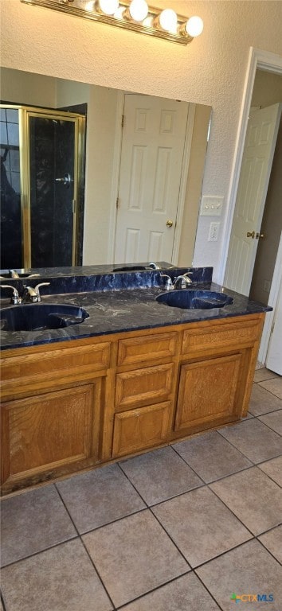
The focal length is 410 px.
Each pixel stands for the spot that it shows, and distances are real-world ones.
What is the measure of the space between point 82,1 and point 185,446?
2.15 m

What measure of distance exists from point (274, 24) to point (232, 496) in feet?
8.29

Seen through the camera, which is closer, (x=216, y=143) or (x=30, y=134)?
(x=30, y=134)

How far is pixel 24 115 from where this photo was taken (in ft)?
5.86

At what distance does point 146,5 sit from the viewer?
5.98 ft

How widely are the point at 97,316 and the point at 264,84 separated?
290 centimetres

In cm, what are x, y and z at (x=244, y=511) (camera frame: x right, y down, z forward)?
(44, 88, 174)

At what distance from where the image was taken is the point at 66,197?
1.98 meters

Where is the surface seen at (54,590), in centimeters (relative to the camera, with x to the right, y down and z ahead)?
(-29, 94, 135)

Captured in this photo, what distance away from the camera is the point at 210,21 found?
2113 mm

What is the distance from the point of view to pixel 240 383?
227 cm

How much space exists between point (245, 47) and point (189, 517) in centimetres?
243

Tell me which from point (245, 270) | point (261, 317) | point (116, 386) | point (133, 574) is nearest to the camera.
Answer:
point (133, 574)

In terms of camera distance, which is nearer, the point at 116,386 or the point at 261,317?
the point at 116,386

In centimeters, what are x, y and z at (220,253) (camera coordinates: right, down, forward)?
(52, -34, 266)

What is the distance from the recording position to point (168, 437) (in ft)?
6.81

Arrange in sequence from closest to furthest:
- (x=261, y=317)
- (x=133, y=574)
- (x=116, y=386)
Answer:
(x=133, y=574) → (x=116, y=386) → (x=261, y=317)

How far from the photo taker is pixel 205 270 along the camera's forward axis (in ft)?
8.50

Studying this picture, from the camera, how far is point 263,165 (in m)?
3.36

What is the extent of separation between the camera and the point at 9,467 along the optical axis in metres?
1.63

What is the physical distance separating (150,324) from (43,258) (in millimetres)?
672

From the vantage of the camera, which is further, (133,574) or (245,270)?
(245,270)

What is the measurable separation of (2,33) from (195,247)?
4.82 ft
